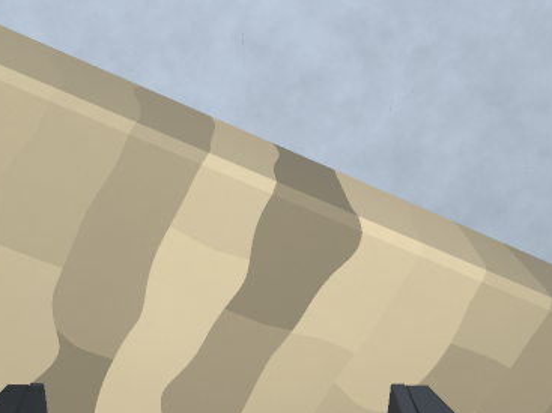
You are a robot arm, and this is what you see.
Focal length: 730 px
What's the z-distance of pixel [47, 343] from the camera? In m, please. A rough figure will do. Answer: ~0.14 m.
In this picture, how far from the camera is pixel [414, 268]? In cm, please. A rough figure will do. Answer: ~15 cm.
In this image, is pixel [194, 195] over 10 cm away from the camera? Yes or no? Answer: Yes.
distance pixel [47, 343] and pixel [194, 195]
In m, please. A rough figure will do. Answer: ~0.04 m.
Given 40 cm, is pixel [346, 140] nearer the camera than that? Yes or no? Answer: No.
